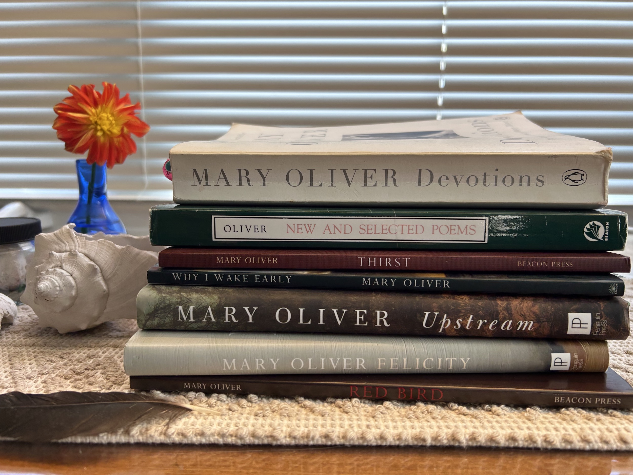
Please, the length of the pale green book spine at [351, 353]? Along its longest axis, the pale green book spine at [351, 353] measures 8.4 inches.
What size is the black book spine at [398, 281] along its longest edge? The overall length of the black book spine at [398, 281] works out to 8.4 inches.
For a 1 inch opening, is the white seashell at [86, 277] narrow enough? No
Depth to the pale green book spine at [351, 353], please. Looking through the camera, the pale green book spine at [351, 353] is about 11.6 inches away.
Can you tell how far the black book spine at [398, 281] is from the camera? The distance between the lens and the black book spine at [398, 281] is 11.8 inches.
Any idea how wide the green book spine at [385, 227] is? To grasp the green book spine at [385, 227], the gripper must open about 0.7 inches.
